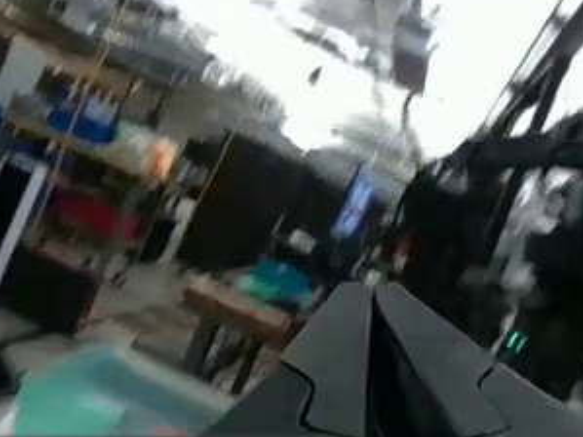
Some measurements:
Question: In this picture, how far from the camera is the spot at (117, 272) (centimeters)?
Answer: 542.3 centimeters.

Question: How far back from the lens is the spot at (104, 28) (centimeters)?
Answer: Maybe 495.6 centimeters.

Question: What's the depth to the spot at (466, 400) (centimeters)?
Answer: About 6.5 centimeters.

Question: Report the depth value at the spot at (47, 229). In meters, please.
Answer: I'd say 5.031 meters.

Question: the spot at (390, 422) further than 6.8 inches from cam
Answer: Nope

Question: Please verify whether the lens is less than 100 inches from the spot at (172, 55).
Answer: Nope

